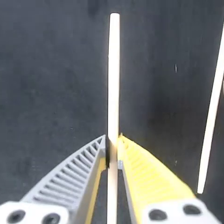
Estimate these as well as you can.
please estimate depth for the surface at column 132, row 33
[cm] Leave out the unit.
16.5

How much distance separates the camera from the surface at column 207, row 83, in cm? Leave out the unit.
15.8

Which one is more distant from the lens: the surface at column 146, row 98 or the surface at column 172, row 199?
surface at column 146, row 98

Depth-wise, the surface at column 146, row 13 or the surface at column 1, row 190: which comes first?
surface at column 146, row 13

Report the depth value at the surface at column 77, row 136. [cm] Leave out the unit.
17.8

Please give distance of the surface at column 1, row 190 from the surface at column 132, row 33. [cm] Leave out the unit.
17.4

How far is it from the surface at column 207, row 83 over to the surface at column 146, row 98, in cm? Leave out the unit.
4.7

